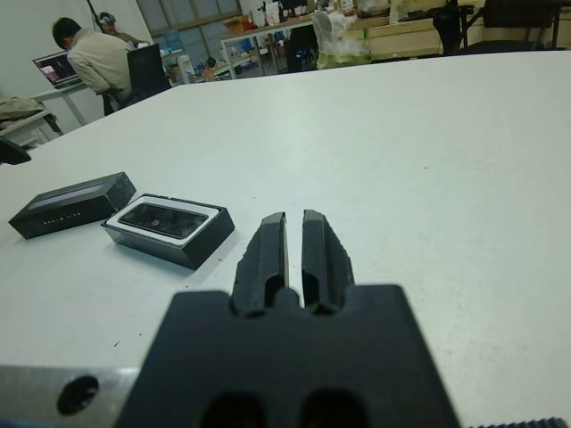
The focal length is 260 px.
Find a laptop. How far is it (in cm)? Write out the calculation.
Position in the image: (54, 66)
Endpoints: (49, 55), (65, 86)
Span in pixels = √((65 − 49)² + (86 − 55)²) = 35 px
True span ≈ 28.2 cm
Depth = focal length × true span / span in pixels = 260 × 28.2 / 35 = 209.5 cm
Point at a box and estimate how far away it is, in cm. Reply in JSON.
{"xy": [86, 202], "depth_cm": 26.4}
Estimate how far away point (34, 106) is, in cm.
130.2
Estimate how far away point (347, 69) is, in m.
0.559
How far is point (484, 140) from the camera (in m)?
0.243
